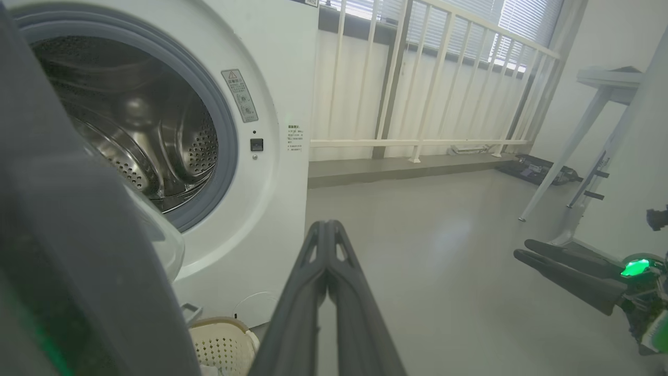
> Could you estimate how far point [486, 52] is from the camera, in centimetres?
158.6cm or so.
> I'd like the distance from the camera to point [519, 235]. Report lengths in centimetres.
114.3cm or so.
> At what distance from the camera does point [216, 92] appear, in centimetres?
It's about 38.6cm away.
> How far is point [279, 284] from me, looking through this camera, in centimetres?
It's roughly 58.3cm from the lens.
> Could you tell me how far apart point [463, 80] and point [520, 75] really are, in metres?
Just about 0.569m.
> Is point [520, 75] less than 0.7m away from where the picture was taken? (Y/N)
N
